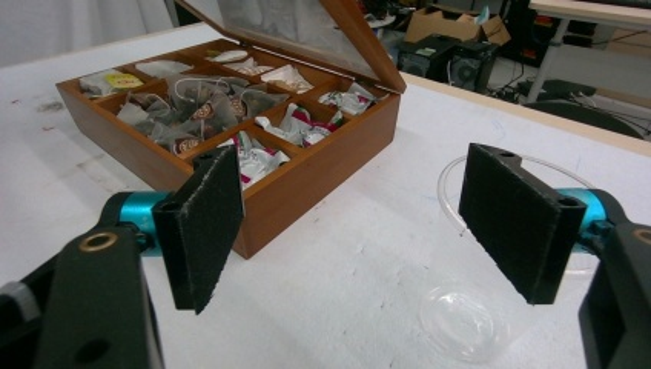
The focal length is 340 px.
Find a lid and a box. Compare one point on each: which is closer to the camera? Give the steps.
Lid: pixel (317, 31), depth ≈ 31.7 cm
Box: pixel (436, 19), depth ≈ 229.0 cm
Comparison: 31.7 < 229.0
Answer: lid
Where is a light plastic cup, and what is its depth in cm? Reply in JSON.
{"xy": [478, 314], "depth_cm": 19.4}
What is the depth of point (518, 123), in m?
0.373
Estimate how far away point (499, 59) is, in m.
2.453
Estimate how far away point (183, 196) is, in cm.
7.8
